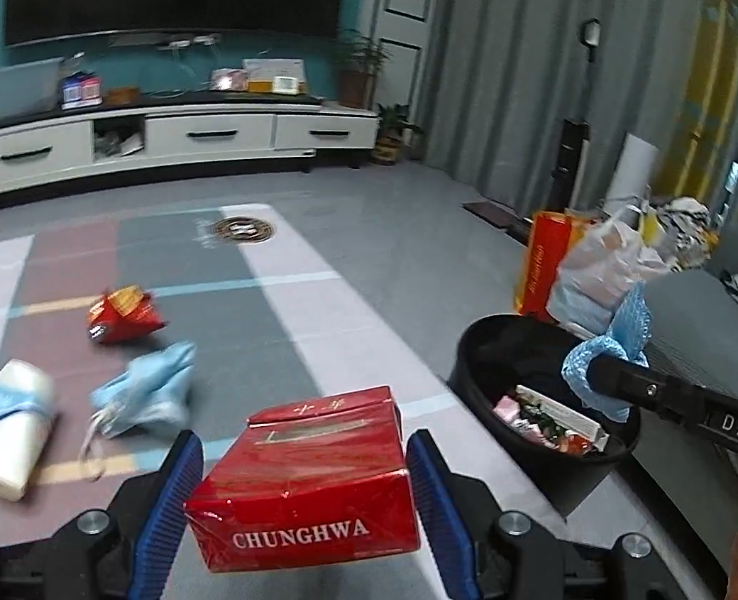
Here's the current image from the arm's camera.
(1) Is the blue face mask at (150, 392) nearer to the camera than the white TV cabinet at (164, 140), or the other way round?
Solution: The blue face mask is nearer the lens.
(2) If you measured straight from the white TV cabinet at (164, 140) to the spot at pixel (669, 361) with a ruler, what would you get?
Solution: I'd say 193.6 cm.
(3) Can you tell how far the spot at pixel (468, 101) is from the camera?
Solution: Estimated at 244.0 cm.
